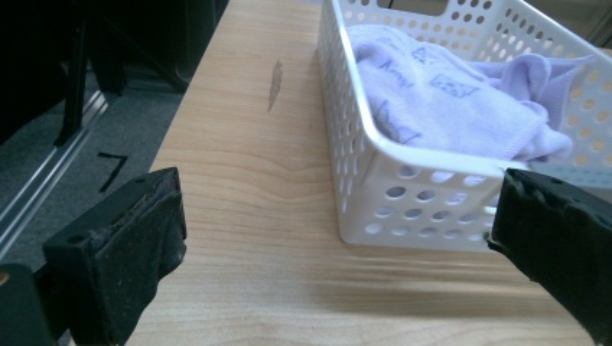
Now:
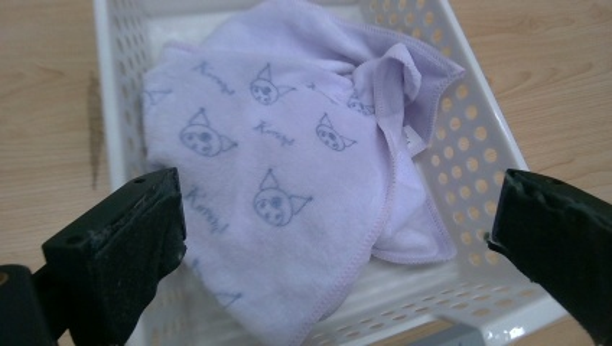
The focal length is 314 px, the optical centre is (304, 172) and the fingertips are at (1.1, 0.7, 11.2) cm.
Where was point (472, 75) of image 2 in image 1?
[603, 59]
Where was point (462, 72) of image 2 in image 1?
[592, 57]
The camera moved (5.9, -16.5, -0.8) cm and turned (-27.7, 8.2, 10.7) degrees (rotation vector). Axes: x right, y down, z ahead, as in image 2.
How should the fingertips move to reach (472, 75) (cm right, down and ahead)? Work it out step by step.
Match in image 1: (603, 59)
Lens distortion: small
Corrected for the turn = (603, 59) rotated by (27.7, -8.2, -10.7) degrees = (579, -209)
Disparity in y = -209 - 75 = -284 px
Pixels from centre = -209 - 172 = -381 px
Depth = (focal length × move down - pixels from centre × move ahead) / disparity = (314 × (-16.5) - (-381) × (-0.8)) / (-284) = (-5181 - 304.8) / (-284) = -5485.8 / (-284) = 19.3 cm
Right of the camera ≈ 10.5 cm
Down from the camera ≈ -6.0 cm
From the fingertips = (right, down, depth) - fingertips = (10.5, -6.0, 19.3) - (1.1, 0.7, 11.2) = (9.4, -6.7, 8.1) cm
Between the fingers? no
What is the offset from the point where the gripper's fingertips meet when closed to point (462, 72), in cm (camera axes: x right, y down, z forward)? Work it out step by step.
Match in image 1: (592, 57)
Lens distortion: small
Corrected for the turn = (592, 57) rotated by (27.7, -8.2, -10.7) degrees = (567, -211)
Disparity in y = -211 - 72 = -283 px
Pixels from centre = -211 - 172 = -383 px
Depth = (focal length × move down - pixels from centre × move ahead) / disparity = (314 × (-16.5) - (-383) × (-0.8)) / (-283) = (-5181 - 306.4) / (-283) = -5487.4 / (-283) = 19.4 cm
Right of the camera = (x - centre x) × depth / focal length = (462 - 304) × 19.4 / 314 = 9.8 cm
Down from the camera = (y - centre y) × depth / focal length = (72 - 172) × 19.4 / 314 = -6.2 cm
From the fingertips = (right, down, depth) - fingertips = (9.8, -6.2, 19.4) - (1.1, 0.7, 11.2) = (8.7, -6.9, 8.2) cm
Between the fingers? no
